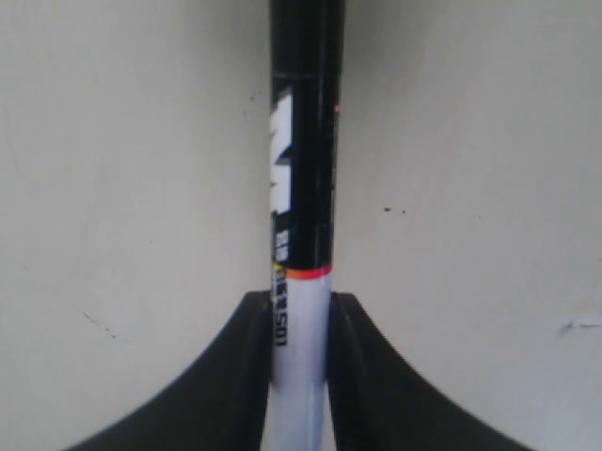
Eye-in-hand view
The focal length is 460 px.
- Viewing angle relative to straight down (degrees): 36
